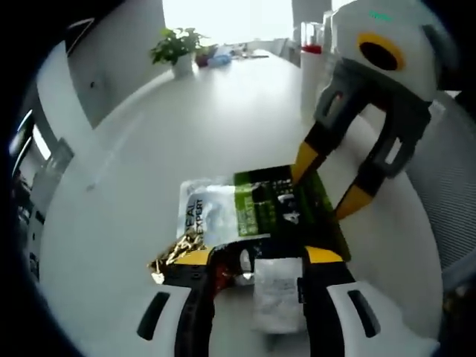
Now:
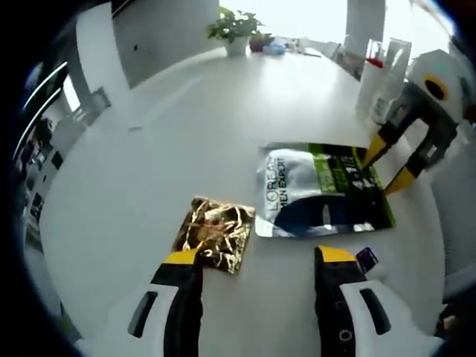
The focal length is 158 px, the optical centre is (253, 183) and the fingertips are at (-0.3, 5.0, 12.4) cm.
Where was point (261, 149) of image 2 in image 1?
[184, 190]
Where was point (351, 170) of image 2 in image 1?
[285, 198]
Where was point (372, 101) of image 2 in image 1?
[315, 97]
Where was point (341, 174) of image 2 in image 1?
[269, 207]
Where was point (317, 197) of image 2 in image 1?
[236, 243]
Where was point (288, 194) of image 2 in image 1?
[206, 243]
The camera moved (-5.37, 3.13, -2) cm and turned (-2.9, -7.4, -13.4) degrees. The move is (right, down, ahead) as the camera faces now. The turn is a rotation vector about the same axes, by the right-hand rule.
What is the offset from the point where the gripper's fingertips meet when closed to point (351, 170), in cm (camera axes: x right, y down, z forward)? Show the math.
Same point in image 1: (285, 198)
Lens distortion: too large to triangulate
Estimated depth ~ 16.1 cm
Right of the camera ~ 11.5 cm
Down from the camera ~ -1.5 cm
Offset = (right, down, depth) - fingertips = (11.5, -1.5, 16.1) - (-0.3, 5.0, 12.4) = (11.8, -6.5, 3.7) cm
Between the fingers? no
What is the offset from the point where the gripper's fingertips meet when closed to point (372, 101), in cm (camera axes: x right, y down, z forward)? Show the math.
Same point in image 1: (315, 97)
Lens distortion: too large to triangulate
Estimated depth ~ 16.9 cm
Right of the camera ~ 18.4 cm
Down from the camera ~ -12.7 cm
Offset = (right, down, depth) - fingertips = (18.4, -12.7, 16.9) - (-0.3, 5.0, 12.4) = (18.7, -17.7, 4.5) cm
Between the fingers? no
